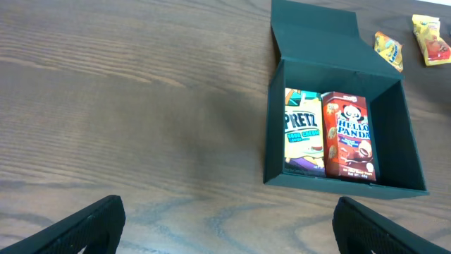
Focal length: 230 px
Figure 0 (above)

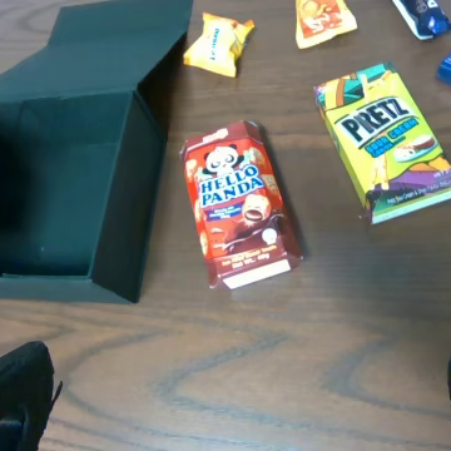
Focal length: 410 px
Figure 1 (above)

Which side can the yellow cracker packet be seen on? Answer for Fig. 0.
right

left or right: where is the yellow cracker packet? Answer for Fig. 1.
right

